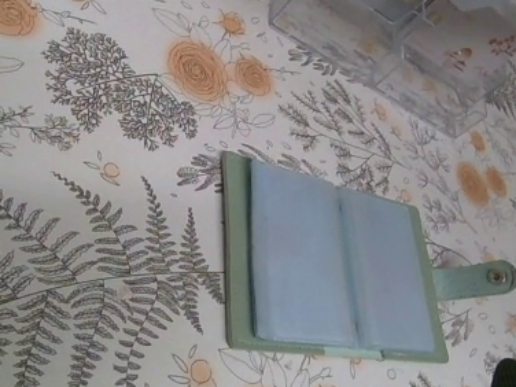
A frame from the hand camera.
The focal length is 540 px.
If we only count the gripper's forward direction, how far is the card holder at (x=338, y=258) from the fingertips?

18.4 centimetres

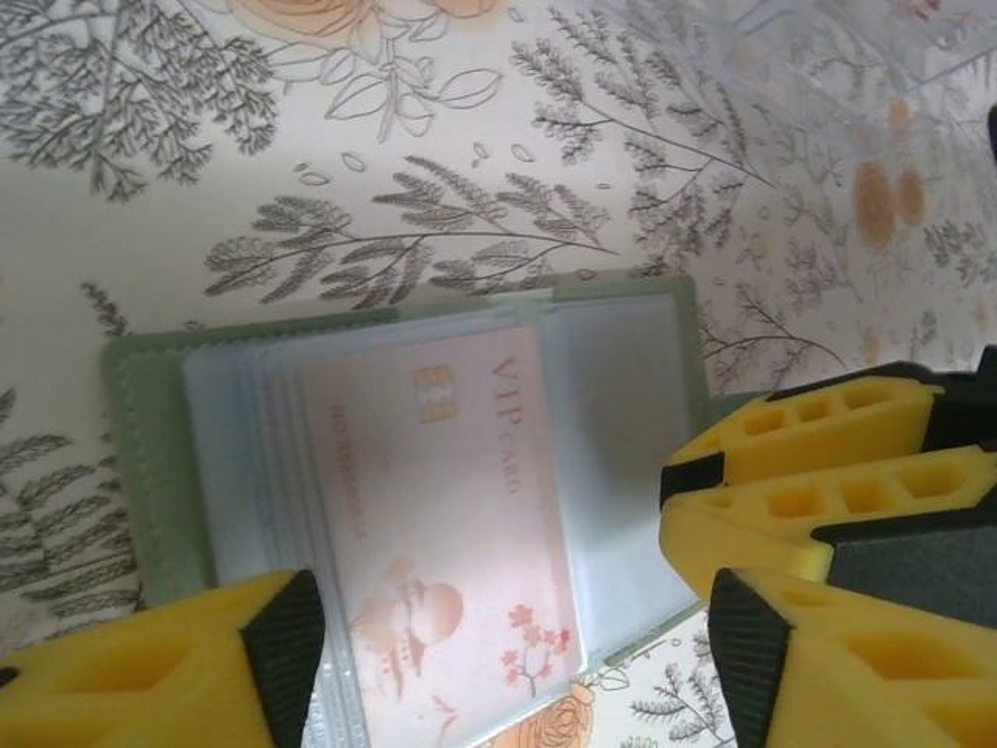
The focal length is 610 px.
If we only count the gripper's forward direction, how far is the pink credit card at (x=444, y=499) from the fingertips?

3.9 centimetres

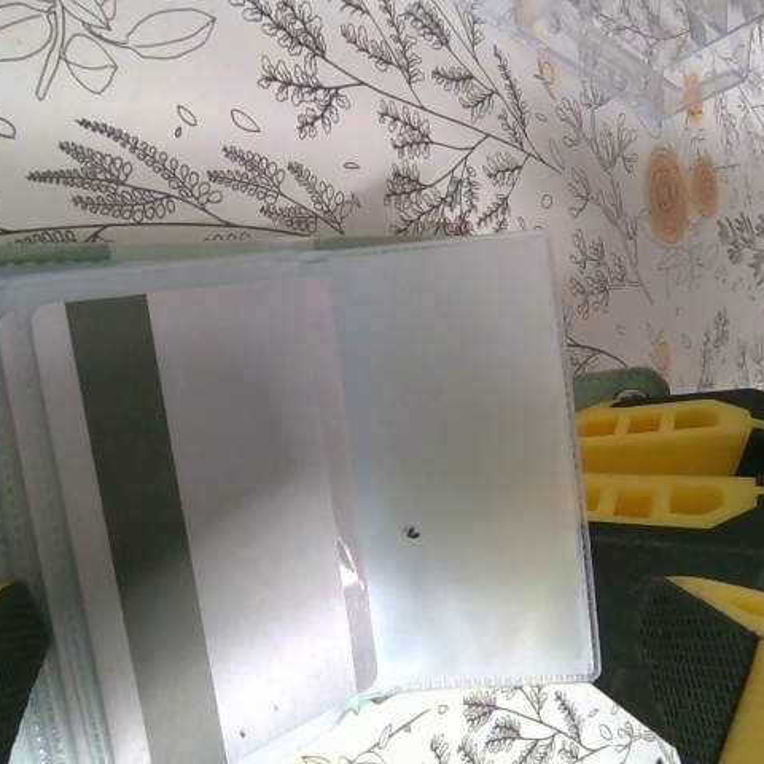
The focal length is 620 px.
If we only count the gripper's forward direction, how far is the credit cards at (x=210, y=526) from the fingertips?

1.6 centimetres

